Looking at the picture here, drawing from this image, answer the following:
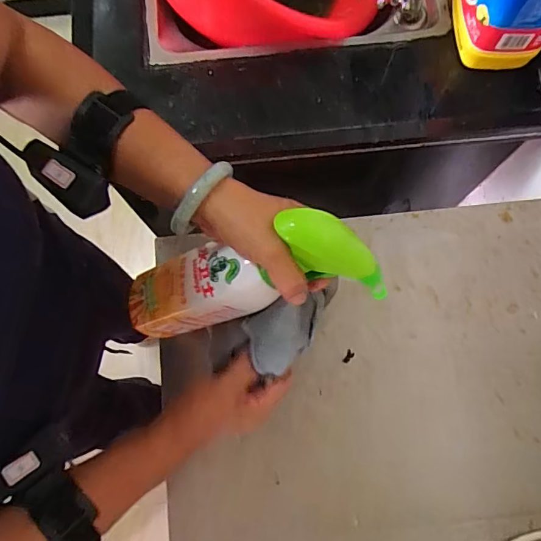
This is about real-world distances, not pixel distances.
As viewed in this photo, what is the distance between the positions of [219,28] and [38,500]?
58.3 centimetres

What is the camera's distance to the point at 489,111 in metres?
0.57

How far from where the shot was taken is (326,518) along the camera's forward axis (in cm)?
46.5

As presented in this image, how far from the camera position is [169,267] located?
0.42m

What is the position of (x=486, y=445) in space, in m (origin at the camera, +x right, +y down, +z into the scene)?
(0.226, 0.184, 0.478)

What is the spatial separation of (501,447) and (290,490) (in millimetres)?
226

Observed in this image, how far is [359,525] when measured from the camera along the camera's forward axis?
1.516ft

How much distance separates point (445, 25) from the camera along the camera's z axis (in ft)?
1.94

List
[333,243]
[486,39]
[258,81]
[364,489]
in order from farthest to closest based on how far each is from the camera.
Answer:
[258,81] > [486,39] > [364,489] > [333,243]

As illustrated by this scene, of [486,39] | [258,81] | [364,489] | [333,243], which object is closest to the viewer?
[333,243]

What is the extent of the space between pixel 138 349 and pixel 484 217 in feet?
3.20

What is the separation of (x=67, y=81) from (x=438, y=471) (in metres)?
0.49

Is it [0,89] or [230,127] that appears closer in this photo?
[0,89]

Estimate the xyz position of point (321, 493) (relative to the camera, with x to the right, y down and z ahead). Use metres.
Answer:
(0.052, 0.230, 0.470)

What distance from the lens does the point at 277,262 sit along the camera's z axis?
1.103ft

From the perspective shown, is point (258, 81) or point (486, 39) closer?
point (486, 39)

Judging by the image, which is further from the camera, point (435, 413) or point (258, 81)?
point (258, 81)

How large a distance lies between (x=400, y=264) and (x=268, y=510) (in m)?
0.30

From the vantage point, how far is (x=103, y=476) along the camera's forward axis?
37.5 cm

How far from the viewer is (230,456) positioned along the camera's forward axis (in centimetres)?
47.4

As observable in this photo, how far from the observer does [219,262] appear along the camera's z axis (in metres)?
0.38

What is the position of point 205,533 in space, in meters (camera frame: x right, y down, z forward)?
(-0.066, 0.266, 0.462)

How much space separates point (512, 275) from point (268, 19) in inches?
16.66
